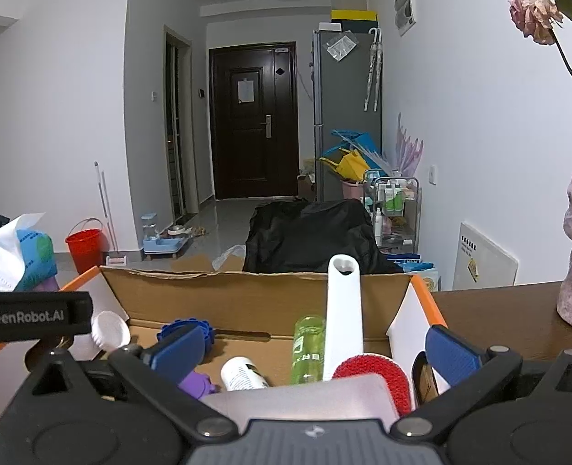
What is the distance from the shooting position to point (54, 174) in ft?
7.761

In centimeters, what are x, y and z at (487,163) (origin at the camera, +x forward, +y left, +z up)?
(99.8, -67.8, 24.3)

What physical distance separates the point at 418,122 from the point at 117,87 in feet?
6.987

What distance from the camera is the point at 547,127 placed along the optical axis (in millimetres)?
643

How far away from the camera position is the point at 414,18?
60.26 inches

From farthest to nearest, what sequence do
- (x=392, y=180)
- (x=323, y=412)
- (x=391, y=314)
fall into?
(x=392, y=180) > (x=391, y=314) > (x=323, y=412)

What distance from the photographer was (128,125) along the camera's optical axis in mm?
2371

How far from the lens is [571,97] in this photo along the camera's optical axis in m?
0.529

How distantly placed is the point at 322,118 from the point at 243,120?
77.83 inches

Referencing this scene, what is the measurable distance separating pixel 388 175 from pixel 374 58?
50.33 inches

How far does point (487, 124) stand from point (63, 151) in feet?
9.411

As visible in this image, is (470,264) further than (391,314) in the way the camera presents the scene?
Yes

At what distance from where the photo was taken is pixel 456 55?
3.707 ft

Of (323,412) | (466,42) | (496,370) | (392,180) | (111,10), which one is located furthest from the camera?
(111,10)

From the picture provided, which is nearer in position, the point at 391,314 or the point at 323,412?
the point at 323,412

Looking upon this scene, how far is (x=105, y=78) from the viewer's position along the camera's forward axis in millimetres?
2167

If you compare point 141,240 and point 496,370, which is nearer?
point 496,370

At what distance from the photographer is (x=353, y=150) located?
7.786ft

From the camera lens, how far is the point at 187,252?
271.8cm

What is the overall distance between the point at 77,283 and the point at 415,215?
1.724 meters

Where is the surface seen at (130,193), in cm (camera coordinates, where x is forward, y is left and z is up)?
(244.4, 121.5, 30.6)

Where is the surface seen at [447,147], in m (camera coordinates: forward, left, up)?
(1.341, -0.700, 0.382)

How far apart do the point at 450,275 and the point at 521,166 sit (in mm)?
665
